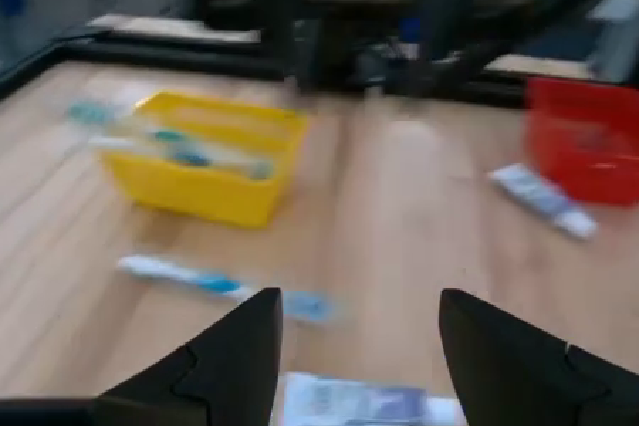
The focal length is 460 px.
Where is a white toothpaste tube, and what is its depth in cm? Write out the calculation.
Pixel: (527, 186)
Endpoints: (501, 169), (594, 231)
Size in pixels = √((594 - 501)² + (231 - 169)²) = 112 px
True size ≈ 9.9 cm
Distance from the camera = focal length · true size / size in pixels = 460 · 9.9 / 112 = 40.7 cm
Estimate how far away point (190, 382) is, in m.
0.064
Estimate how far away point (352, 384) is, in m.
0.264
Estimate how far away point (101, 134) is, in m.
0.353
